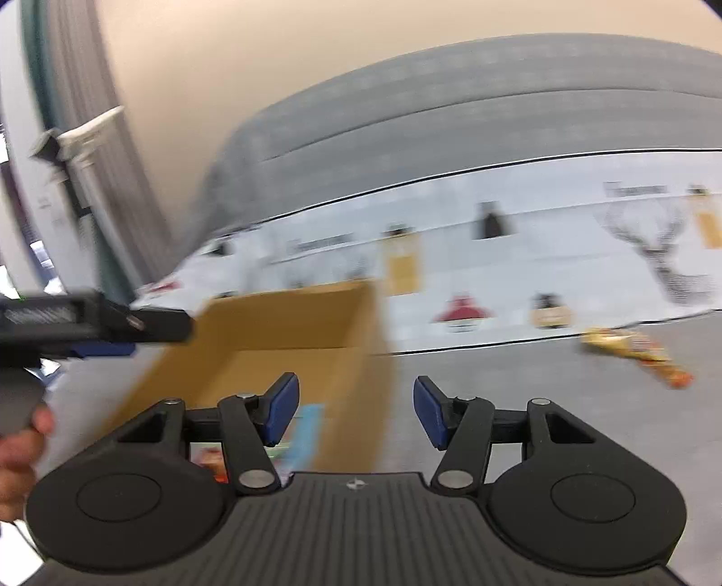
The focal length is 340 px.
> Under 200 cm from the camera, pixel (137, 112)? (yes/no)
Yes.
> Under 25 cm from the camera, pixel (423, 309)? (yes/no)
No.
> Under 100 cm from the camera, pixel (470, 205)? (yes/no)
Yes.
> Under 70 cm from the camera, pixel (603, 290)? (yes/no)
Yes.
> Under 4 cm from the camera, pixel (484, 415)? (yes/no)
No.
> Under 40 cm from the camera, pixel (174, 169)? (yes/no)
No.
